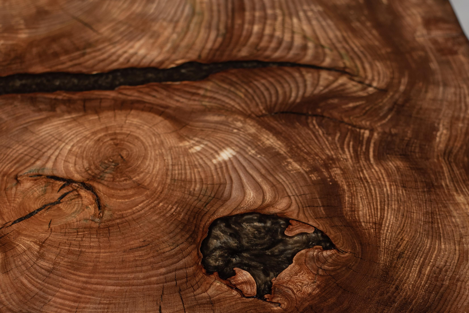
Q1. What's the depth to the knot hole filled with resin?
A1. 114.9 centimetres

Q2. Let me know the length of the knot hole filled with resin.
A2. 11.5 centimetres

